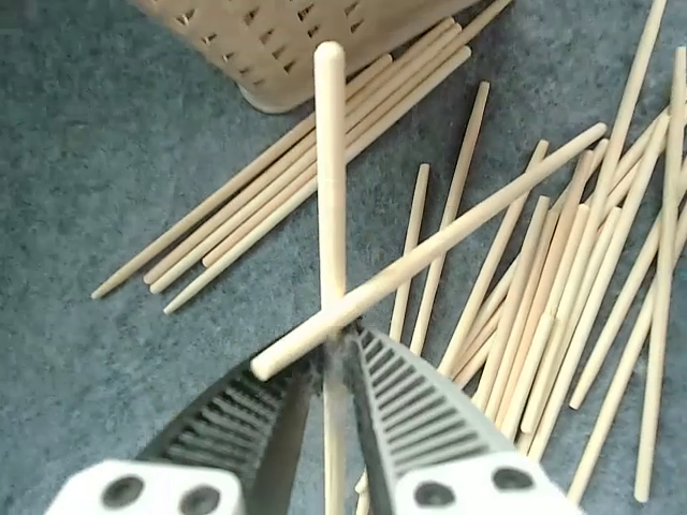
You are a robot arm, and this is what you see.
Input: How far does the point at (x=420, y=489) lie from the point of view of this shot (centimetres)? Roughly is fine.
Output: 7 cm.
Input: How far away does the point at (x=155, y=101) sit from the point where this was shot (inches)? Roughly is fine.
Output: 10 in.
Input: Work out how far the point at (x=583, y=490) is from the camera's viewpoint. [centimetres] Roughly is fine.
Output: 22 cm.
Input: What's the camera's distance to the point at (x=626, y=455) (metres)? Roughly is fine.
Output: 0.22 m.
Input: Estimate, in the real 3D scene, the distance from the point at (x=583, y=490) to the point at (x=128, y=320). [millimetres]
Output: 234 mm.
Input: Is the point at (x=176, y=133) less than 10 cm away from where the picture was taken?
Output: No.
